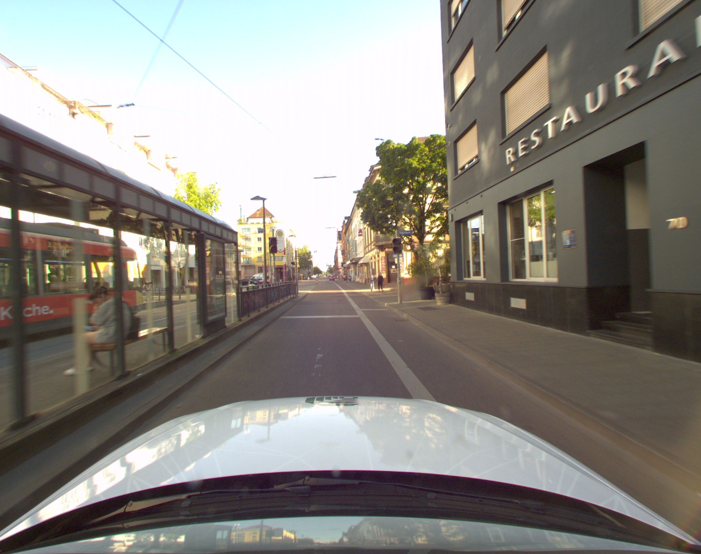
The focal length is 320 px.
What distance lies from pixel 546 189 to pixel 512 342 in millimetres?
4210

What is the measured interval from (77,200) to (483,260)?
440 inches

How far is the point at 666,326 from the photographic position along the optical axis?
5.32 meters

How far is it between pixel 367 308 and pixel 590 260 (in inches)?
343

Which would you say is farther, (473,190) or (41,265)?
(473,190)

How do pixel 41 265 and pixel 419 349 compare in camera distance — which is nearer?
pixel 419 349

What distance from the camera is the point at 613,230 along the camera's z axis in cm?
691

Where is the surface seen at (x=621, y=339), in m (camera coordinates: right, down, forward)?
(4.75, 1.09, 6.10)

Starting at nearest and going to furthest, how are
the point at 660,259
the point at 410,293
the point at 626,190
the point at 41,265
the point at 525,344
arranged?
the point at 660,259
the point at 525,344
the point at 626,190
the point at 41,265
the point at 410,293

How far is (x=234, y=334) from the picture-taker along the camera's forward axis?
299 inches

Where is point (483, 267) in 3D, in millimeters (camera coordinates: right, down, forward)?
(4560, -328, 11614)

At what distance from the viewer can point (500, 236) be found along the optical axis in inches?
395

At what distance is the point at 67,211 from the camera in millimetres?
4703

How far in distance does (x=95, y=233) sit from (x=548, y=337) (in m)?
13.8

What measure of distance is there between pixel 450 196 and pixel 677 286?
924 cm

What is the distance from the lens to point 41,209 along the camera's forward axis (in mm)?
4215

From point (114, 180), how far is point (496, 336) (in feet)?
24.1

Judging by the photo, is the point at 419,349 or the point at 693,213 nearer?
the point at 693,213

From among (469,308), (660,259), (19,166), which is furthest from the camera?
(469,308)

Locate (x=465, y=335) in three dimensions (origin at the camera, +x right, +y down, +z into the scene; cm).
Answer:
(252, 128, 740)

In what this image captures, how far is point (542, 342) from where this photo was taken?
20.9ft

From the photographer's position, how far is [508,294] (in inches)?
376

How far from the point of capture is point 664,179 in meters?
5.23
